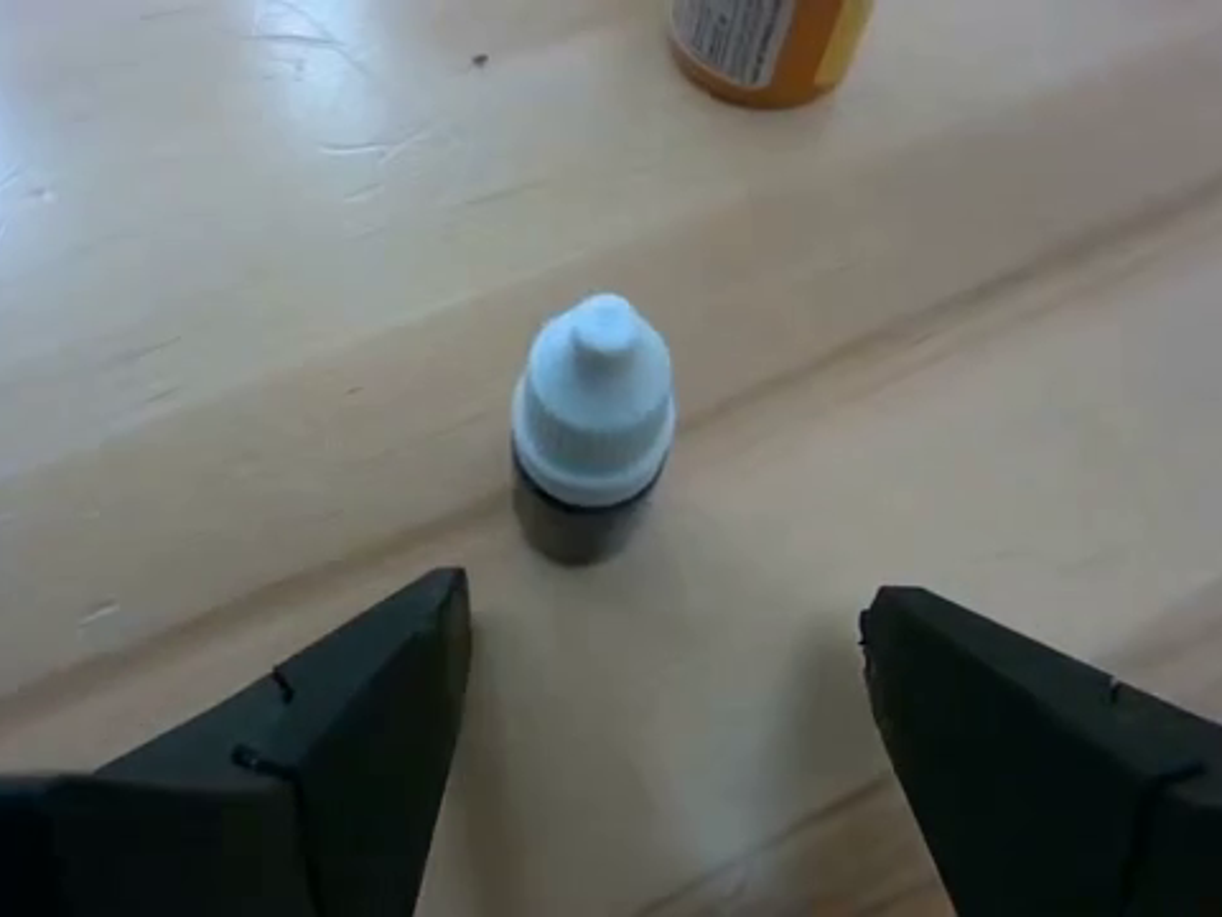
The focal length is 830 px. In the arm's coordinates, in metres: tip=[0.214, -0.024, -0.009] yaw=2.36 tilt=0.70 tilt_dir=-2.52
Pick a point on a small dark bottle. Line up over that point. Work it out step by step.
Small dark bottle: at (589, 459)
Going straight down, the gripper lands at: (668, 611)
Error right in the picture ≈ -0.014 m
Error up in the picture ≈ 0.010 m
Picture right, in the arm's axes = (cos(yaw), sin(yaw)) = (cos(2.36), sin(2.36)) = (-0.710, 0.704)
Picture up, in the arm's axes = (-sin(yaw), cos(yaw)) = (-0.704, -0.710)
Move = error right · picture right + error up · picture up = -0.014 · (-0.710, 0.704) + 0.010 · (-0.704, -0.710) = (0.003, -0.017) m
Goal = tip + move = (0.214, -0.024) + (0.003, -0.017) = (0.217, -0.041) m
Distance to move = √(0.003² + (-0.017)²) = 0.017 m
Lined up before moving (within 0.02 m)? 0.017 < 0.02, so yes
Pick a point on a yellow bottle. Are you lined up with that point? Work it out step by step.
Yellow bottle: at (775, 42)
Going straight down, the gripper lands at: (668, 611)
Error right in the picture ≈ 0.019 m
Error up in the picture ≈ 0.090 m
Picture right, in the arm's axes = (cos(yaw), sin(yaw)) = (cos(2.36), sin(2.36)) = (-0.710, 0.704)
Picture up, in the arm's axes = (-sin(yaw), cos(yaw)) = (-0.704, -0.710)
Move = error right · picture right + error up · picture up = 0.019 · (-0.710, 0.704) + 0.090 · (-0.704, -0.710) = (-0.077, -0.051) m
Goal = tip + move = (0.214, -0.024) + (-0.077, -0.051) = (0.137, -0.075) m
Distance to move = √((-0.077)² + (-0.051)²) = 0.092 m
Lined up (within 0.02 m)? 0.092 ≥ 0.02, so no
